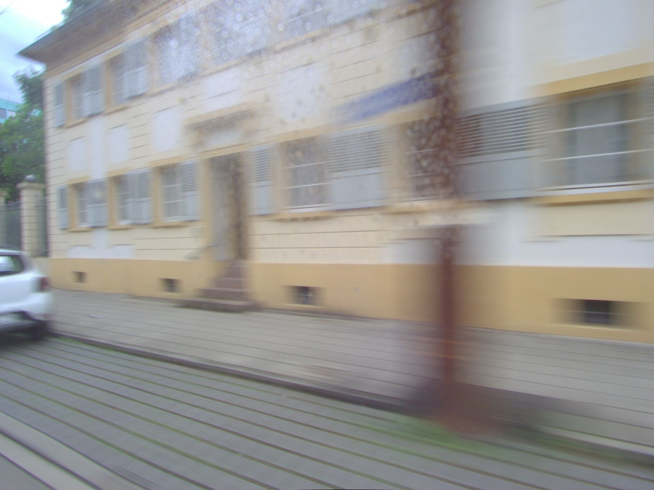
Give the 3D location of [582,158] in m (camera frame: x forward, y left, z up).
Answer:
(5.40, -3.52, 1.15)

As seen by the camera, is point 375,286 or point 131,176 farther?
point 131,176

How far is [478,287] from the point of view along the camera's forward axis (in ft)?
9.58

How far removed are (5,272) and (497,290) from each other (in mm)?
8580

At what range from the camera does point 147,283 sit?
417 inches

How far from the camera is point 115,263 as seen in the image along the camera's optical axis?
38.6 ft

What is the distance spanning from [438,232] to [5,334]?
8.30 metres

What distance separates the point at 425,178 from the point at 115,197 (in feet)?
37.1

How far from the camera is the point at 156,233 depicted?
1038cm

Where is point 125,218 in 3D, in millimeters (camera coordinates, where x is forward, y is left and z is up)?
(12271, 6010, 754)

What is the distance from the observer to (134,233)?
10.9 metres

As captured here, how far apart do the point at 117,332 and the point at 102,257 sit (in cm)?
647

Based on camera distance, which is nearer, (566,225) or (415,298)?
(566,225)

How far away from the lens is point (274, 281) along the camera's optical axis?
813cm

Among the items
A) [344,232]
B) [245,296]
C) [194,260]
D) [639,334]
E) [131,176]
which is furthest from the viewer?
[131,176]

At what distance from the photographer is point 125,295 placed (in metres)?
10.9

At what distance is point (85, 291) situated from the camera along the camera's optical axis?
12211 millimetres

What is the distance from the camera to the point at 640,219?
16.1 feet

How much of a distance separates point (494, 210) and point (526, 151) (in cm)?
90

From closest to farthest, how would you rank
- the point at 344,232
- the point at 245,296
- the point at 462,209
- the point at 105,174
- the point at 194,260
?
the point at 462,209 < the point at 344,232 < the point at 245,296 < the point at 194,260 < the point at 105,174

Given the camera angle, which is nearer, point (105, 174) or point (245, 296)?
point (245, 296)

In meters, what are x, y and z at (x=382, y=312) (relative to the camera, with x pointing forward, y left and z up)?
(6.76, -0.94, -1.10)

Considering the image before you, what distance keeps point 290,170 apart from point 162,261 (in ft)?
14.3
